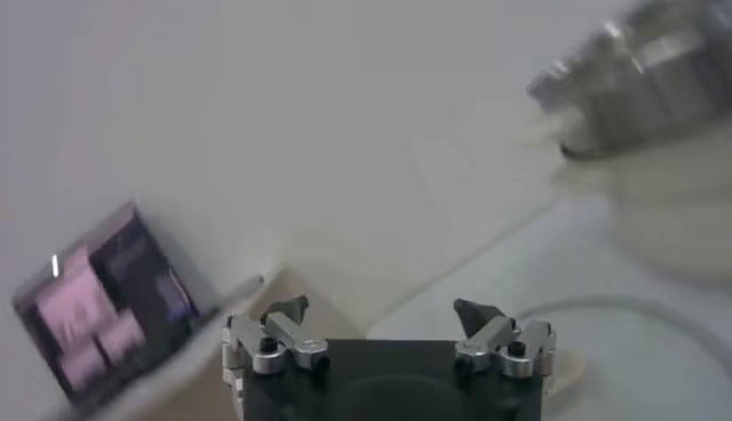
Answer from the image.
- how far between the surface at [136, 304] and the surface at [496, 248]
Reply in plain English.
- Straight-line distance, the surface at [136, 304] to the surface at [496, 248]: 0.672 m.
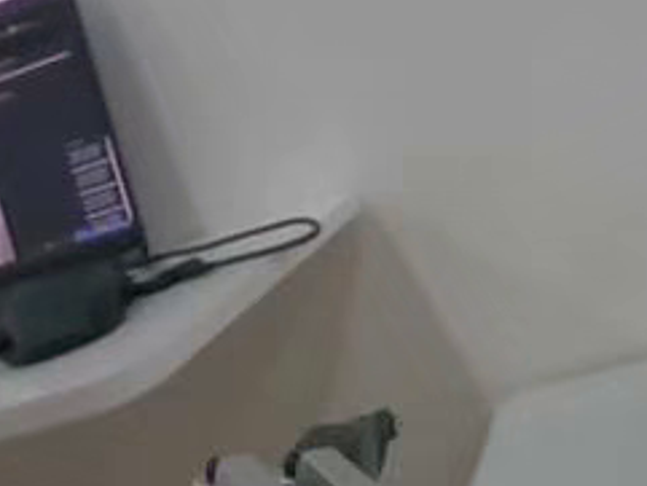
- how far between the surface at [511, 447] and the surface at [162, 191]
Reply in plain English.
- Straight-line distance, the surface at [511, 447] to the surface at [162, 191]: 0.372 m.
